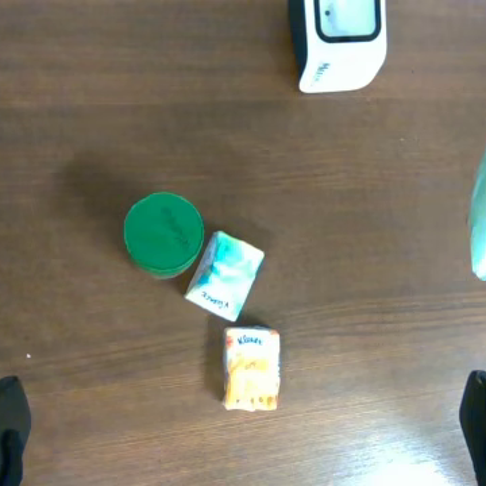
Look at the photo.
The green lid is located 279 millimeters from the end effector's fingertips.
